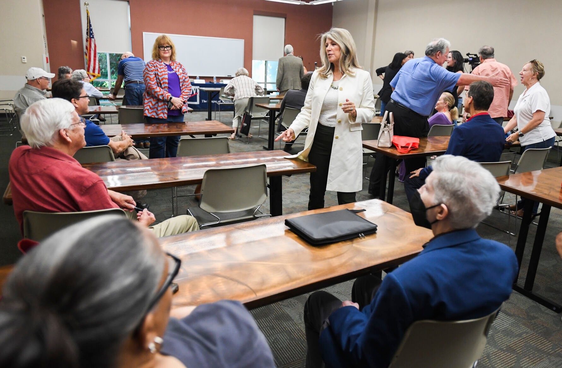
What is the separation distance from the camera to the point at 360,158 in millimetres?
2926

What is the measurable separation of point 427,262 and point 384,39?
11.0 meters

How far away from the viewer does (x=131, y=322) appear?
19.5 inches

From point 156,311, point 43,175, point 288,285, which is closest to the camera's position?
point 156,311

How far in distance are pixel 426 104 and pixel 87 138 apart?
3.02 metres

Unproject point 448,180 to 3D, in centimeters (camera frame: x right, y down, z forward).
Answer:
(53, -1, 122)

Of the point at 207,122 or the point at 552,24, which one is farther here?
the point at 552,24

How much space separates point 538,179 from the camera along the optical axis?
263cm

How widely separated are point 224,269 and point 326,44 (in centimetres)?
196

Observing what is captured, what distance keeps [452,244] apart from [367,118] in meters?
1.76

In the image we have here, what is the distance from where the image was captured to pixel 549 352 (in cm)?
202

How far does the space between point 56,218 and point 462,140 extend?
8.70 ft

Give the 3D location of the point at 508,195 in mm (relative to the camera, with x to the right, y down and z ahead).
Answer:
(2794, 138, 4754)

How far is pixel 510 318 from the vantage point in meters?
2.31

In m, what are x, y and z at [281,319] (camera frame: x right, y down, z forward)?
(0.00, 0.78, 2.23)

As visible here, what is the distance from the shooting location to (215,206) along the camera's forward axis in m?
2.48

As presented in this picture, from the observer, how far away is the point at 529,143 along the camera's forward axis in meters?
4.03

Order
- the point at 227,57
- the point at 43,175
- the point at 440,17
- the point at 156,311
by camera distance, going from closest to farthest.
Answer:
the point at 156,311 < the point at 43,175 < the point at 440,17 < the point at 227,57

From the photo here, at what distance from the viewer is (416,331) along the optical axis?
3.17 ft

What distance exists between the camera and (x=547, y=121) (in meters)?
4.02

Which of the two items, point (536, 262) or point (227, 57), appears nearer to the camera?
point (536, 262)

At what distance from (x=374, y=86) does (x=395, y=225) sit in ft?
33.8

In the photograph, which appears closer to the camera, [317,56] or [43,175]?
[43,175]
